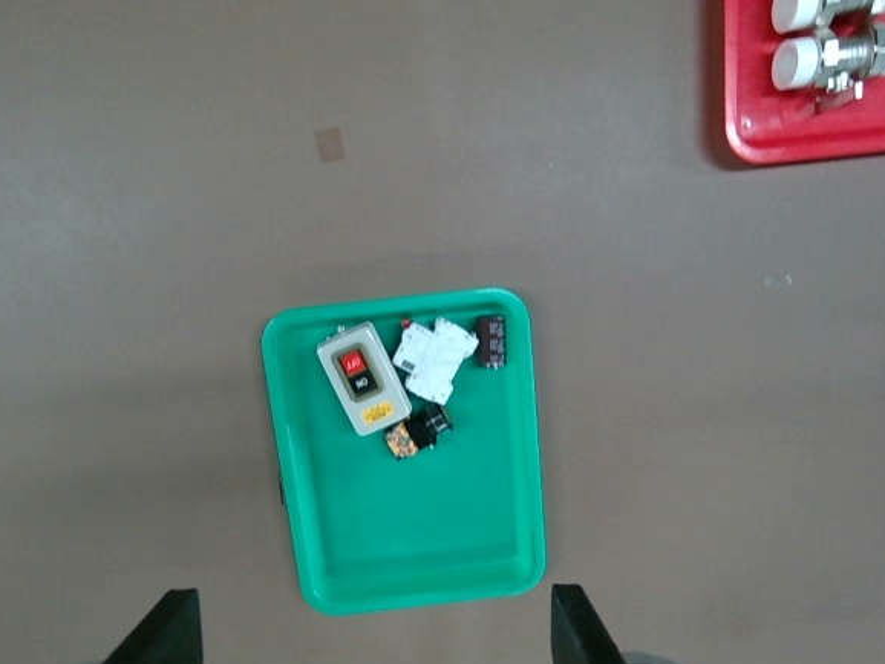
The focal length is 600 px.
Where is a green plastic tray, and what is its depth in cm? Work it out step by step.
Position in the image: (440, 527)
Edge pixels: (392, 299), (425, 603)
Apparent size = √((425 − 392)² + (603 − 299)²) = 306 px
Real size ≈ 33.0 cm
Distance = focal length × real size ÷ apparent size = 600 × 33.0 ÷ 306 = 64.7 cm
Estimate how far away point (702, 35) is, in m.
0.561
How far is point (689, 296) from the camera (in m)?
0.613
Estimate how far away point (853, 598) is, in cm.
69.6
